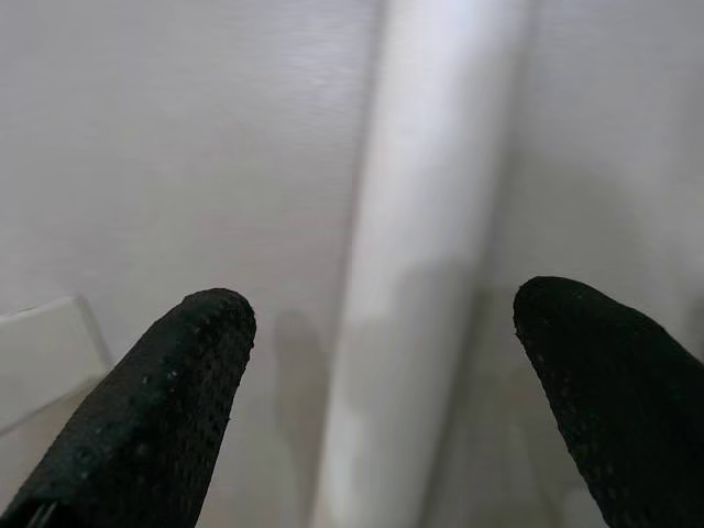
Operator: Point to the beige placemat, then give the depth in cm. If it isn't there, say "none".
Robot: none
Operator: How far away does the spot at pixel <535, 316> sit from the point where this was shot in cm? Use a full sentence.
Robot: In camera coordinates, the spot at pixel <535, 316> has a depth of 9.1 centimetres.
